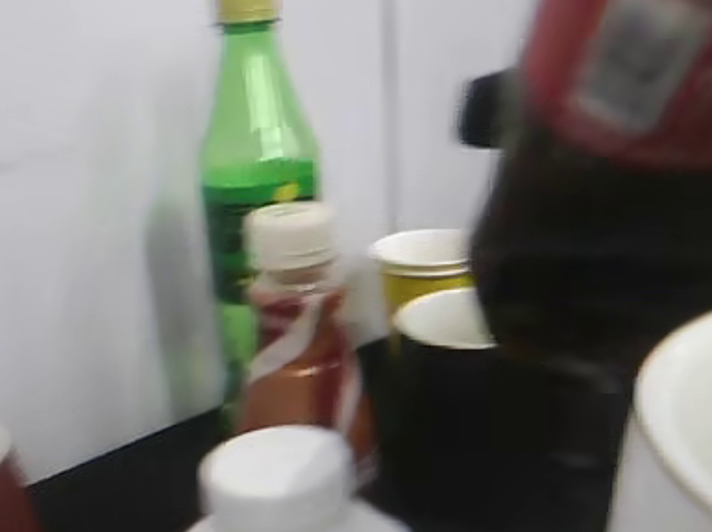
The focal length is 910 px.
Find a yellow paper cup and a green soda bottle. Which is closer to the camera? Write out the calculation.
Yellow paper cup: pixel (426, 261), depth ≈ 54.9 cm
Green soda bottle: pixel (261, 145), depth ≈ 43.0 cm
Depths: 43.0 < 54.9
Closer: green soda bottle
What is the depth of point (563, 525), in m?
0.39
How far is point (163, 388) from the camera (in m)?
0.52
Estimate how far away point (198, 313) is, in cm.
52.1
